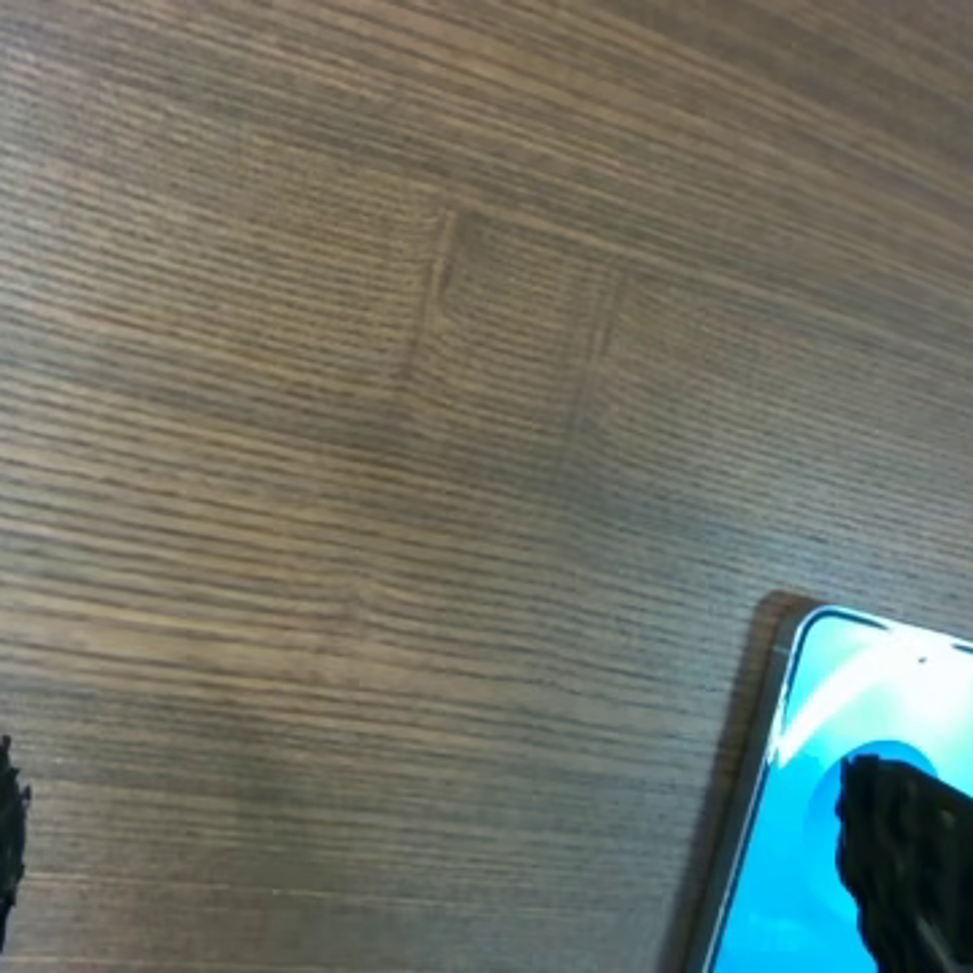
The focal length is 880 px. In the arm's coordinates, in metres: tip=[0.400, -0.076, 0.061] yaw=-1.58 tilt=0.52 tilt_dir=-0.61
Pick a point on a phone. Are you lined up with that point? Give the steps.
Phone: pixel (887, 690)
Where the gripper would land: (323, 652)
Gap right in the image ≈ 0.128 m
Gap up in the image ≈ -0.015 m
Image right, in the arm's axes = (cos(yaw), sin(yaw)) = (cos(-1.58), sin(-1.58)) = (-0.009, -1.000)
Image up, in the arm's axes = (-sin(yaw), cos(yaw)) = (1.000, -0.009)
Move = gap right × image right + gap up × image up = 0.128 × (-0.009, -1.000) + (-0.015) × (1.000, -0.009) = (-0.016, -0.128) m
Goal = tip + move = (0.400, -0.076) + (-0.016, -0.128) = (0.384, -0.204) m
Length of the move = √((-0.016)² + (-0.128)²) = 0.129 m
Lined up (within 0.02 m)? 0.129 ≥ 0.02, so no
